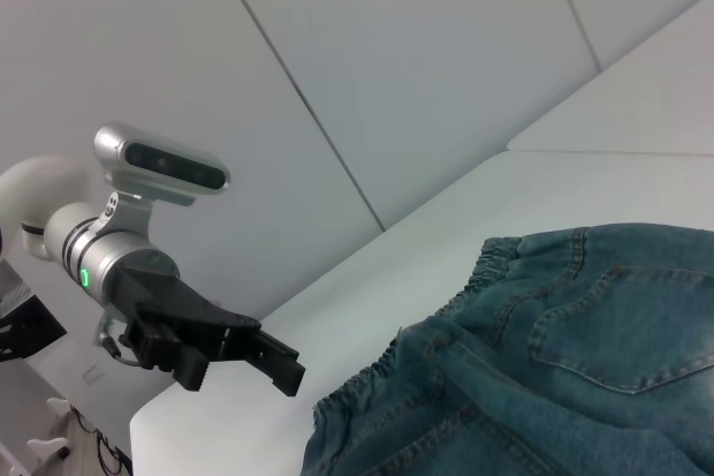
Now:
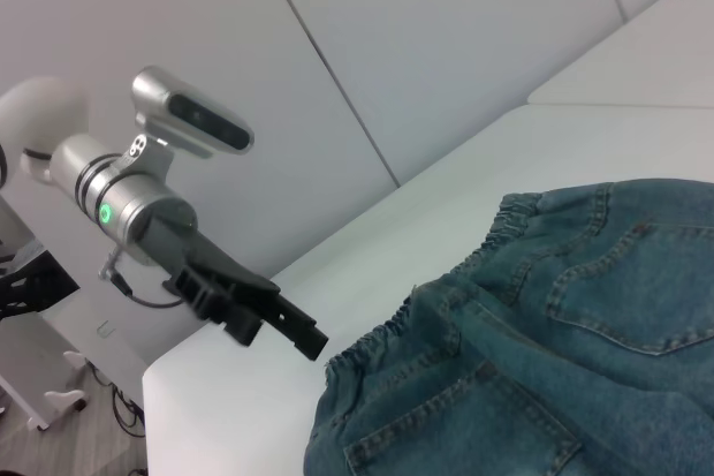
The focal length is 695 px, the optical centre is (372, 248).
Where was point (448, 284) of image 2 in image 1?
[432, 326]
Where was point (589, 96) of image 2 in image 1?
[566, 142]
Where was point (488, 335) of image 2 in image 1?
[472, 376]
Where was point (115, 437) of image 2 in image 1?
out of view
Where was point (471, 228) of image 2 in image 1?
[455, 271]
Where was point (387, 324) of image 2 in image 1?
[374, 366]
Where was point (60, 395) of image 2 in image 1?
[43, 443]
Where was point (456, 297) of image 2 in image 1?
[441, 339]
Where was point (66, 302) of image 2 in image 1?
[52, 347]
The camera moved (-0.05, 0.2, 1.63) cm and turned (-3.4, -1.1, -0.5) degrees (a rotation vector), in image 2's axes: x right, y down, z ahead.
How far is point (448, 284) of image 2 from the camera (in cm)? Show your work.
Same point in image 1: (432, 326)
Lens distortion: small
With the camera's turn undone = (432, 326) rotated by (3.4, 1.1, 0.5) degrees = (445, 285)
Shift in x = 445 − 448 = -3 px, too small to triangulate
Depth ≈ 52.5 cm
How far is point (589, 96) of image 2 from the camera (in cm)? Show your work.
Same point in image 1: (566, 142)
Lens distortion: small
With the camera's turn undone = (566, 142) rotated by (3.4, 1.1, 0.5) degrees = (584, 100)
Shift in x = 584 − 589 = -5 px, too small to triangulate
Depth ≈ 77.7 cm
